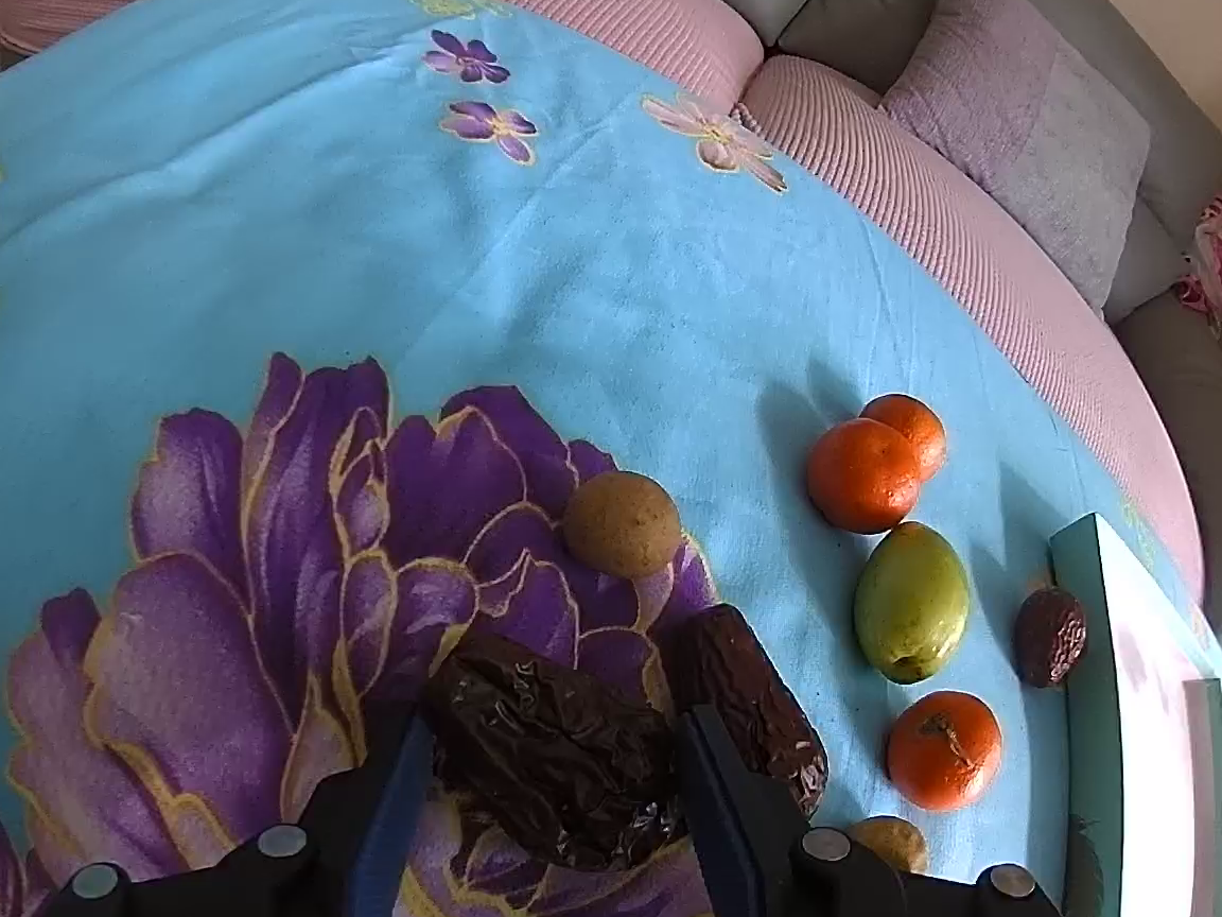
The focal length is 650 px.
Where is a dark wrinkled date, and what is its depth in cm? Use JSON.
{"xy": [573, 764], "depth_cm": 10.5}
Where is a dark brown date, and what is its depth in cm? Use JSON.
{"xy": [714, 659], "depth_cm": 13.8}
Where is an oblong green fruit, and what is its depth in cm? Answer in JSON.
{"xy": [914, 592], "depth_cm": 16.2}
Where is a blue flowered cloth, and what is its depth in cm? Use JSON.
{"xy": [119, 444], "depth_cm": 11.4}
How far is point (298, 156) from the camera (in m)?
0.169
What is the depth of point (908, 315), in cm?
28.6
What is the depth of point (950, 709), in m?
0.154
